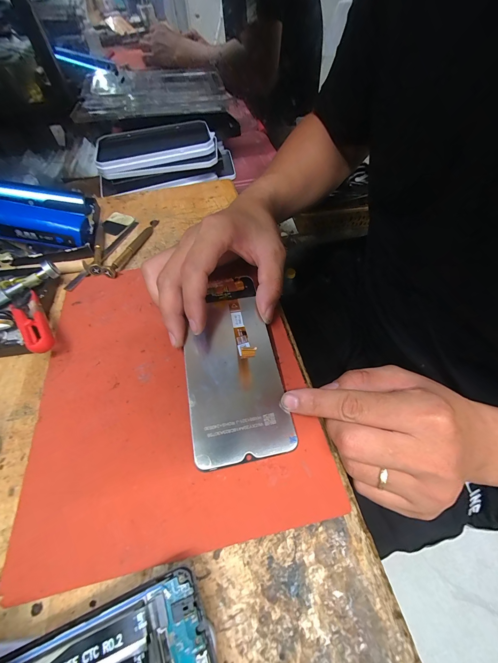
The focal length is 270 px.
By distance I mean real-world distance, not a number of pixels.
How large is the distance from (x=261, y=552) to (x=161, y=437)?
9.5 centimetres

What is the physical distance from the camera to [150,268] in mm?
228

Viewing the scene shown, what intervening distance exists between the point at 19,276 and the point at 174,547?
286 mm

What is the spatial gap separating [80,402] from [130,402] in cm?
3.9

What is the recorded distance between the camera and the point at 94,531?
6.36 inches

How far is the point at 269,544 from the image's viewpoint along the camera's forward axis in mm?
161

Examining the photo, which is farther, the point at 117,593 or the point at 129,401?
the point at 129,401

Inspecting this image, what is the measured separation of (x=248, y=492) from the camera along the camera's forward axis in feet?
0.56

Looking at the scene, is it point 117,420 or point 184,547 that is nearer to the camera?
point 184,547

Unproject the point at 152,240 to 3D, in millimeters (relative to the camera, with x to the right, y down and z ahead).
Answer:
(-117, -111, 326)

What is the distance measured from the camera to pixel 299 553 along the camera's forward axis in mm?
158

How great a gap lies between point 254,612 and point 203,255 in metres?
0.22

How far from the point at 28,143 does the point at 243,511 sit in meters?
0.98

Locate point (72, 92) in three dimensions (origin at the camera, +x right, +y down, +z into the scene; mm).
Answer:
(-434, -588, 660)

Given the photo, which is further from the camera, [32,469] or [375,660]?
[32,469]

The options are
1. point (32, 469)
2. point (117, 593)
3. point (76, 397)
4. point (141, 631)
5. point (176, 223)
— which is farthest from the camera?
point (176, 223)

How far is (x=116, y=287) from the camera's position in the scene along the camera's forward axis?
277 millimetres

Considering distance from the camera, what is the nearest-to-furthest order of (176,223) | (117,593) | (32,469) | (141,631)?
(141,631) < (117,593) < (32,469) < (176,223)

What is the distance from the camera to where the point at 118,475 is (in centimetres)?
17.9

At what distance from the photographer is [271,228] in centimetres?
24.1

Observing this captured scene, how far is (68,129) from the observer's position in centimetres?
70.9

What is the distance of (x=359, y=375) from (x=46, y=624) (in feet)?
0.77

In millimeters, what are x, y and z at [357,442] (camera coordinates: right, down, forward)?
(65, 67, 162)
